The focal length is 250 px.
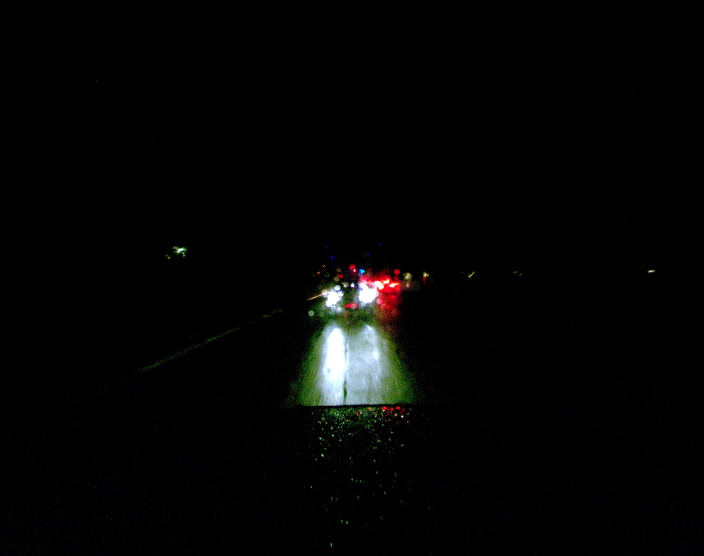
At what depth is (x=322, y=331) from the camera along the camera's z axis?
8.38 m

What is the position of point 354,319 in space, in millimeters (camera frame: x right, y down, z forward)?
(51, 1662, 10526)

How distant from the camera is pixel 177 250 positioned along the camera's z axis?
110 ft

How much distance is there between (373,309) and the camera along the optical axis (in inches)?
553

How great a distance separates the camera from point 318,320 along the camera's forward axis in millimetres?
10600

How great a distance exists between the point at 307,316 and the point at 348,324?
307 cm

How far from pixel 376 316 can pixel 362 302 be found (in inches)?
35.6

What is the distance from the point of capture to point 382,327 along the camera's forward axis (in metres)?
8.68

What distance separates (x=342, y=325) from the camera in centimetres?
934

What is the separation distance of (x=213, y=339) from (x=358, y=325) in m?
4.76

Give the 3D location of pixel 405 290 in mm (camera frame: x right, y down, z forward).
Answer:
(6572, 1271, 31340)

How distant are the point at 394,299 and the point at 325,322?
423 inches

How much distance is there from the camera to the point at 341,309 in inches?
419

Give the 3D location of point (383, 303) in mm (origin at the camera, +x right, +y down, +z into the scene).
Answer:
(2090, 1530, 17016)

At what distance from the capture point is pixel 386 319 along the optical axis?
1038cm

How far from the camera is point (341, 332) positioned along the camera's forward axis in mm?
8014
